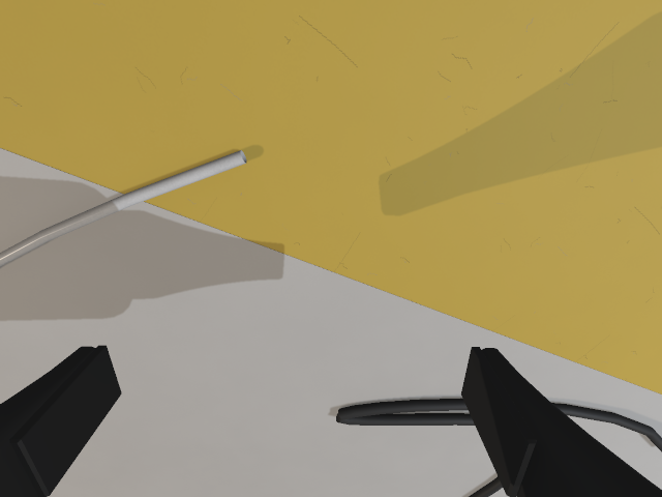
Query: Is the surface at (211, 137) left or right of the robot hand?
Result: left
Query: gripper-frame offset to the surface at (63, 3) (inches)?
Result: left: 2.7 inches, up: 3.8 inches, forward: 1.9 inches
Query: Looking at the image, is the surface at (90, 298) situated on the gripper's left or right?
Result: left
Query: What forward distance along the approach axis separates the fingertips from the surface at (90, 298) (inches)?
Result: 2.4 inches
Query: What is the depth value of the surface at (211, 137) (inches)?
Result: 4.8 inches
